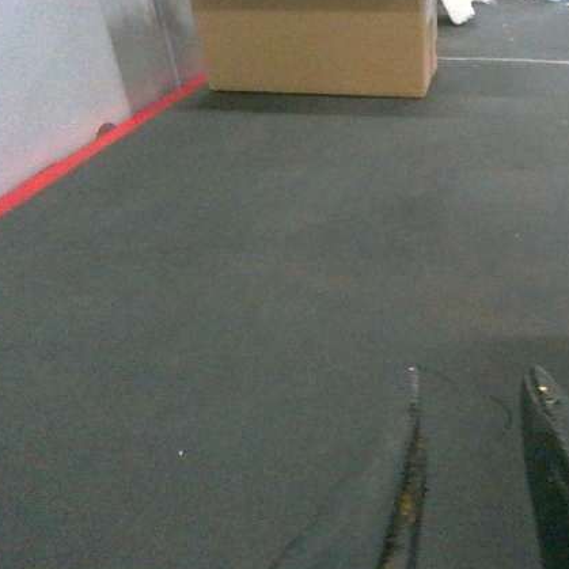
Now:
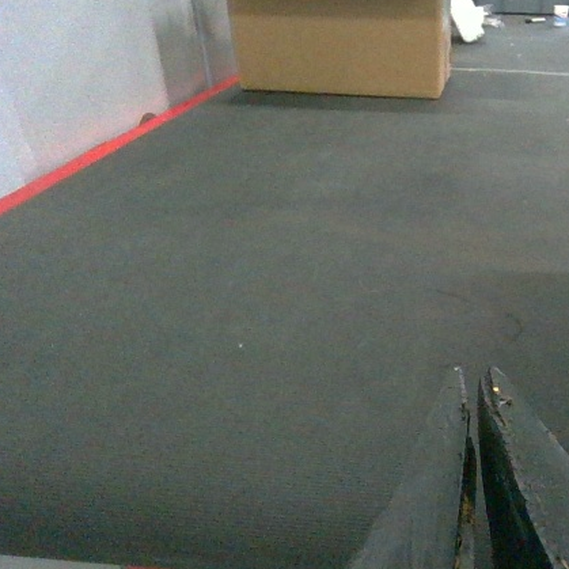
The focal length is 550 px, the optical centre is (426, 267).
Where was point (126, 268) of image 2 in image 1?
[59, 339]
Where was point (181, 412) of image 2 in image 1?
[100, 559]
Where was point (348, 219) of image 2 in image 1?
[317, 263]
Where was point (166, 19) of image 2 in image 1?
[122, 16]
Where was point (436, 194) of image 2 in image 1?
[417, 226]
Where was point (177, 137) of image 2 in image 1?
[135, 155]
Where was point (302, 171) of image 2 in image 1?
[269, 198]
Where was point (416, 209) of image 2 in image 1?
[394, 248]
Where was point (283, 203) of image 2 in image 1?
[245, 242]
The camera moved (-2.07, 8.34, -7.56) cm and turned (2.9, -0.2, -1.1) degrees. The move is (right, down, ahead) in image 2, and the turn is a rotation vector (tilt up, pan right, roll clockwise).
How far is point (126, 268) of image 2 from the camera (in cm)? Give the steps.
Same point in image 1: (59, 339)
Lens distortion: small
Corrected for the turn = (59, 339) rotated by (-2.9, 0.2, 1.1) degrees = (57, 360)
Disparity in y = 360 - 268 = 92 px
Pixels from centre = 360 - 267 = 93 px
Depth = (focal length × move down - pixels from centre × move ahead) / disparity = (550 × 8.34 - 93 × (-7.56)) / 92 = (4587 - (-703.08)) / 92 = 5290.08 / 92 = 57.5 cm
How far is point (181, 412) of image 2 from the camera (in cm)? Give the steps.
Same point in image 1: (100, 559)
Lens distortion: small
Corrected for the turn = (100, 559) rotated by (-2.9, 0.2, 1.1) degrees = (87, 588)
Disparity in y = 588 - 412 = 176 px
Pixels from centre = 588 - 267 = 321 px
Depth = (focal length × move down - pixels from centre × move ahead) / disparity = (550 × 8.34 - 321 × (-7.56)) / 176 = (4587 - (-2426.76)) / 176 = 7013.76 / 176 = 39.9 cm
